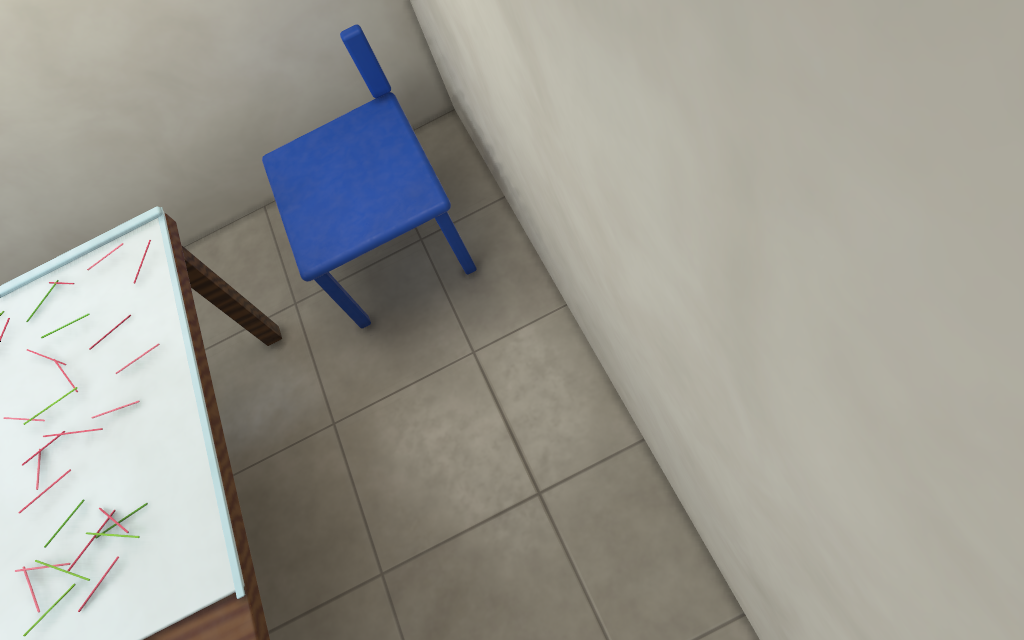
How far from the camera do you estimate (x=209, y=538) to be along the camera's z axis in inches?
64.48

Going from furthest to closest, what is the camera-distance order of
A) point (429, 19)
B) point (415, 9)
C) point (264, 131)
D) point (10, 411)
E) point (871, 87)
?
point (264, 131) > point (415, 9) > point (429, 19) > point (10, 411) > point (871, 87)

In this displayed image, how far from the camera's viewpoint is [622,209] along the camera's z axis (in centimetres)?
102.8

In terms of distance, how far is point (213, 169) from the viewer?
2917mm

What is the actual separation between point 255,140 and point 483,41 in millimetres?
1742

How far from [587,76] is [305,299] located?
7.420 feet

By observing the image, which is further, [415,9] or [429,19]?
[415,9]

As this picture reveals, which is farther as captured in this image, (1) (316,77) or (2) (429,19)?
(1) (316,77)

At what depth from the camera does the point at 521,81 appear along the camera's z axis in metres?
1.297

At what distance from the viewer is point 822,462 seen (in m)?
0.729

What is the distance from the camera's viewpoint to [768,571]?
1331 millimetres

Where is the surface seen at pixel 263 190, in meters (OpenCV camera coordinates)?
(-1.136, -0.592, 3.116)

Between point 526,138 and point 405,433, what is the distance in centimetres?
133.1

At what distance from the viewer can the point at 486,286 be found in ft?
8.932

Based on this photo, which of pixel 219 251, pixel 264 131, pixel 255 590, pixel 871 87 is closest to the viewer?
pixel 871 87

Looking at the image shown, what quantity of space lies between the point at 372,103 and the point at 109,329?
4.100 feet

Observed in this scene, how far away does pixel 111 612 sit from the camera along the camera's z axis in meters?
1.609

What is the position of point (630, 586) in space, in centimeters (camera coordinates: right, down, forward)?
(36.9, 82.9, 212.0)

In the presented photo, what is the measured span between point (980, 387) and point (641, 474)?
6.321 ft

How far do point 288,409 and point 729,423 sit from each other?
2038 mm

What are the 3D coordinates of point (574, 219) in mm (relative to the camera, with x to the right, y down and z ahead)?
(136, -219, 1488)

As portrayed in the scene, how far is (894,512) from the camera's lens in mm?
612

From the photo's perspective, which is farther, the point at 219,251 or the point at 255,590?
the point at 219,251
